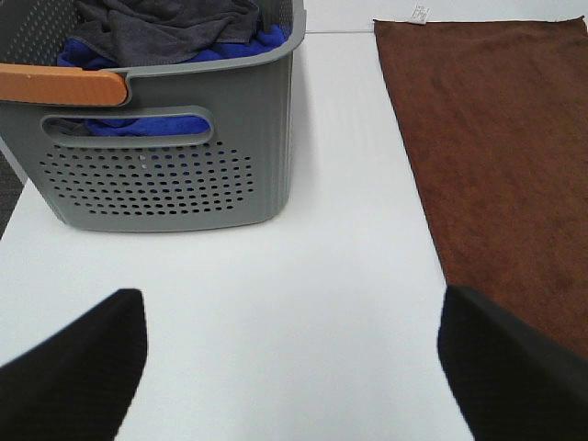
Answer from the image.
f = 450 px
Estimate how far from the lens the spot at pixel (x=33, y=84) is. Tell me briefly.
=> The depth of the spot at pixel (x=33, y=84) is 29.6 cm.
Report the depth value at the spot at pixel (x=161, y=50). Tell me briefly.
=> The depth of the spot at pixel (x=161, y=50) is 51.7 cm.
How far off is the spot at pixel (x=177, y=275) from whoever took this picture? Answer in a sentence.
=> The spot at pixel (x=177, y=275) is at a depth of 41.7 cm.
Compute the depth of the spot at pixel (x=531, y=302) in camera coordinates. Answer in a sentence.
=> The image puts the spot at pixel (x=531, y=302) at a depth of 40.1 cm.
